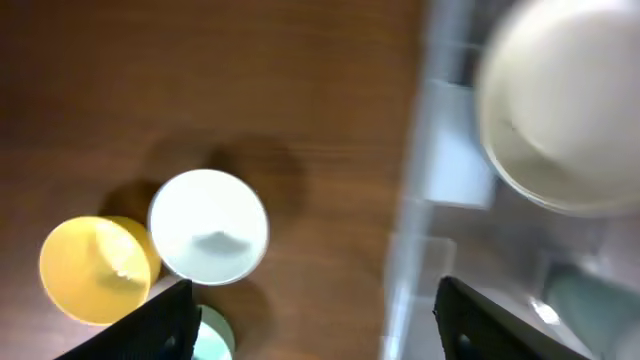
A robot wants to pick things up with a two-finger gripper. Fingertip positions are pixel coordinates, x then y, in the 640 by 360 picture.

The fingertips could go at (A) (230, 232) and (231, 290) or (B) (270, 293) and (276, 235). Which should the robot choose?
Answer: A

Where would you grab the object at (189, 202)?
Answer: [[218, 291], [223, 235]]

